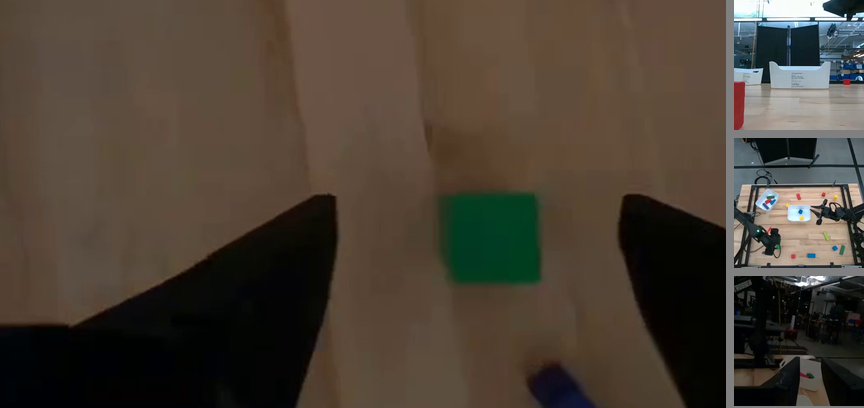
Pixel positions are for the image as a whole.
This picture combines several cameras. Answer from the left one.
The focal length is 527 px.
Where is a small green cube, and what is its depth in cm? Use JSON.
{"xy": [491, 235], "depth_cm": 17.2}
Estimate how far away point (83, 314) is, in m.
0.18
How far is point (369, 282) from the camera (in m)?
0.20
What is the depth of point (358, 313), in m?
0.19
